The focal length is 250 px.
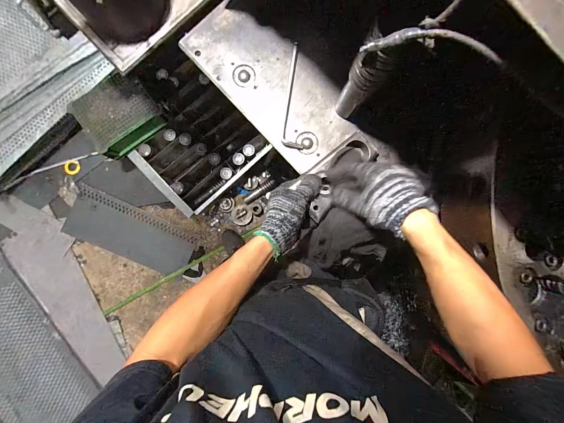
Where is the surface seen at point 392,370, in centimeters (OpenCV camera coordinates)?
(11.0, 15.7, 24.8)

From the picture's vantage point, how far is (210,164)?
4.094 ft

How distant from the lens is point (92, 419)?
21.0 centimetres

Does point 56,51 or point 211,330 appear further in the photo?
point 56,51

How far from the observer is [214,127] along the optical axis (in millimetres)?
1216

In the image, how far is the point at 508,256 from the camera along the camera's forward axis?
334 mm

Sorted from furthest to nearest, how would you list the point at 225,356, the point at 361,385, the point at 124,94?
the point at 124,94, the point at 225,356, the point at 361,385

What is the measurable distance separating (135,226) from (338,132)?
1.355 metres

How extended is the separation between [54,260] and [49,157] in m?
0.546

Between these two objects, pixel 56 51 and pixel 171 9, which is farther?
pixel 56 51

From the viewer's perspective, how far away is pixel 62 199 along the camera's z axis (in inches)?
52.15

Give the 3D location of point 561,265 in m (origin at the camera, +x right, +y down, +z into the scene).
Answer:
(0.380, 0.073, 0.337)

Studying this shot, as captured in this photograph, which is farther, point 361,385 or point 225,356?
point 225,356

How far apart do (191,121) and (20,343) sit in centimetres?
151.4

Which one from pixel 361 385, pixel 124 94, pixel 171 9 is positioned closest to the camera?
pixel 361 385

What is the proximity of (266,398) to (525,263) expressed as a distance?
37.4 centimetres

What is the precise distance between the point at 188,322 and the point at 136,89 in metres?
1.090

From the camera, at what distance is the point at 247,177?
4.346ft

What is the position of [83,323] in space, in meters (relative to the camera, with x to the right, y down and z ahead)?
(-1.073, 0.605, 1.357)

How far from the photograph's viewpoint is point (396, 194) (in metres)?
0.346

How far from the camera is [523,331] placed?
28.0 centimetres

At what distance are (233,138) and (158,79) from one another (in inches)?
16.70

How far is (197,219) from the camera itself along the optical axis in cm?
138.9
